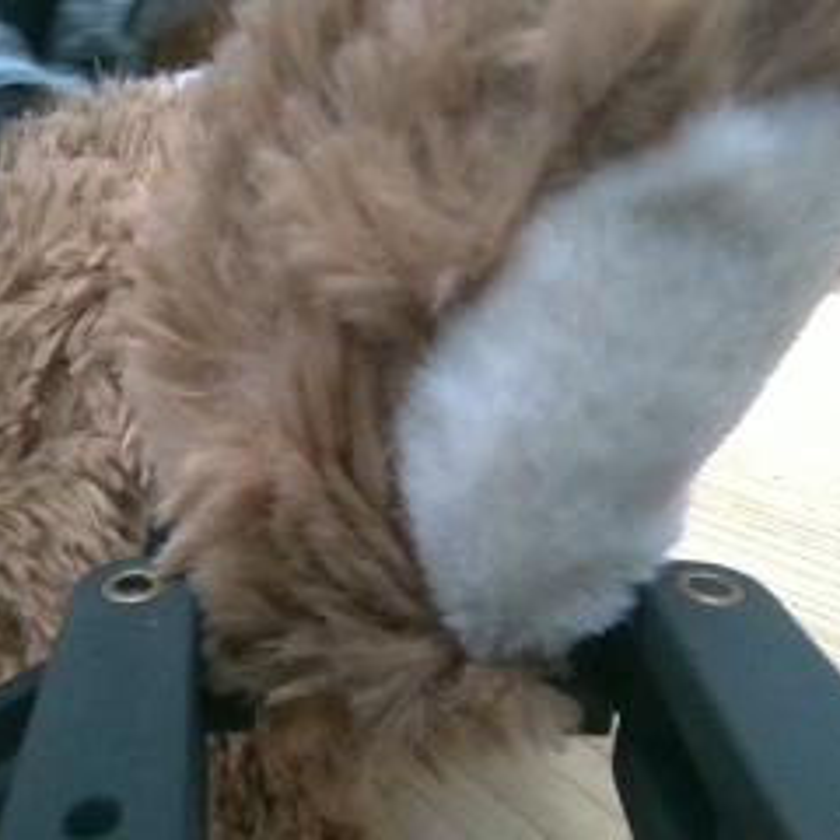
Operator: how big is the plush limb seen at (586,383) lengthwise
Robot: About 4.9 centimetres, I think.
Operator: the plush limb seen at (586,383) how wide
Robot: About 2.3 centimetres.
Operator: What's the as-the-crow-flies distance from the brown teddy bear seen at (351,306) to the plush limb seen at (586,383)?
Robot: Close to 2.0 centimetres.
